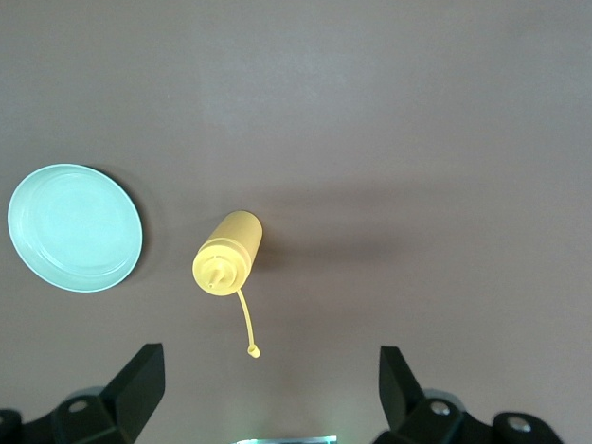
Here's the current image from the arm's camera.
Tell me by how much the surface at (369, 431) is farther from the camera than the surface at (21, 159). 4.7 inches
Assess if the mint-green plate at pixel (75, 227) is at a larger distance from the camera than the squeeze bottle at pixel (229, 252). yes
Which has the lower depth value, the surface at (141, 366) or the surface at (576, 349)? the surface at (141, 366)
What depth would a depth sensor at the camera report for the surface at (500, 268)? 22.9 inches
